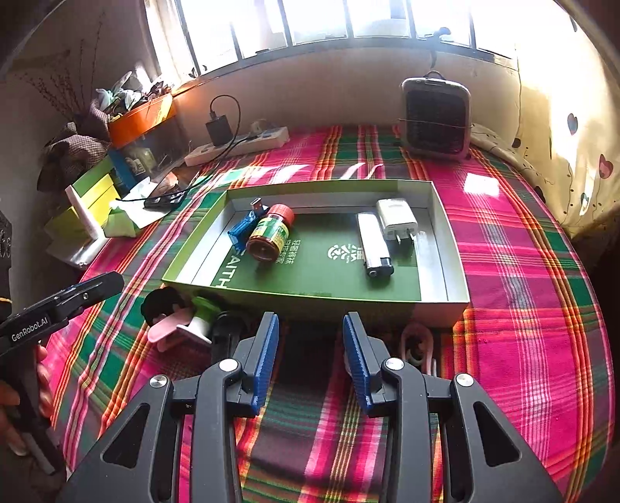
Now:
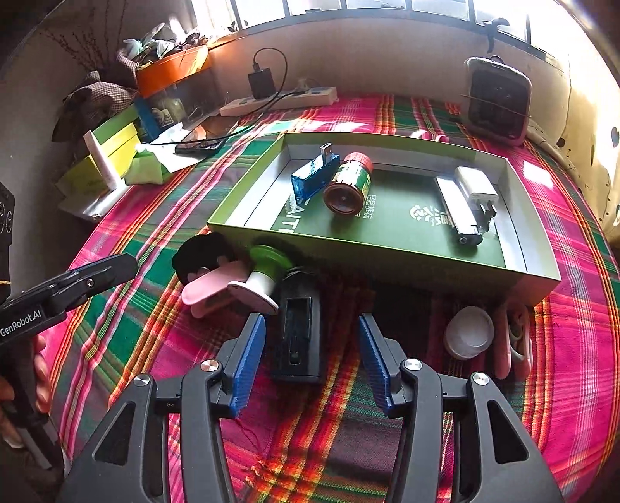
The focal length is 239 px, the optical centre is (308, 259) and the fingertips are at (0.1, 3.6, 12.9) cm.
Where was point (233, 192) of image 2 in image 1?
[183, 249]
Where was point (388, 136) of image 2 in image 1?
[317, 179]
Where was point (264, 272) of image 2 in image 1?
[201, 317]
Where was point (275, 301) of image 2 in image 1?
[209, 338]
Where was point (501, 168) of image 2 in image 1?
[427, 192]
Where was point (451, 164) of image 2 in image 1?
[374, 198]
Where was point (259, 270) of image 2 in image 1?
[198, 316]
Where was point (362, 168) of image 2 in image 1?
[279, 221]
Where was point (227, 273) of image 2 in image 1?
[178, 317]
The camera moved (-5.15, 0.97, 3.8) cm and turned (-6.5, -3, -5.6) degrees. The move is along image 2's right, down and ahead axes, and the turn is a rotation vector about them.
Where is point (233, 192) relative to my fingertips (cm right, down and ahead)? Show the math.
In image 1: (183, 249)
Lens distortion: too large to triangulate
Depth ≈ 17.4 cm
Right of the camera ≈ -5.8 cm
Down from the camera ≈ -5.2 cm
From the fingertips = (right, down, depth) - fingertips = (-5.8, -5.2, 17.4) - (0.1, 3.6, 12.9) = (-5.9, -8.8, 4.5) cm
Between the fingers? no
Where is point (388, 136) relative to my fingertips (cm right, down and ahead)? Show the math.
In image 1: (317, 179)
Lens distortion: too large to triangulate
Depth ≈ 20.0 cm
Right of the camera ≈ 7.7 cm
Down from the camera ≈ -12.0 cm
From the fingertips = (right, down, depth) - fingertips = (7.7, -12.0, 20.0) - (0.1, 3.6, 12.9) = (7.6, -15.6, 7.1) cm
Between the fingers? no
